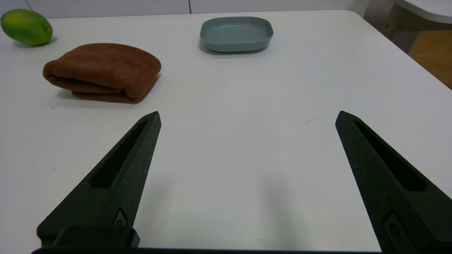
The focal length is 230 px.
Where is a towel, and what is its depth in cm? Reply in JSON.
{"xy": [102, 70], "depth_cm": 28.5}
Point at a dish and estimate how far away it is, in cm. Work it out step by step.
Location: (236, 33)
Opposite edges: (199, 35), (273, 35)
Apparent size = 273 - 199 = 74 px
True size ~ 14.0 cm
Distance = focal length * true size / apparent size = 230 * 14.0 / 74 = 43.5 cm
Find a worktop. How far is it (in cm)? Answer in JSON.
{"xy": [247, 152], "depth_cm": 24.3}
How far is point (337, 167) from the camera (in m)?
0.225
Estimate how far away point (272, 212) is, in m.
0.194
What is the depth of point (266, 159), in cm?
23.5
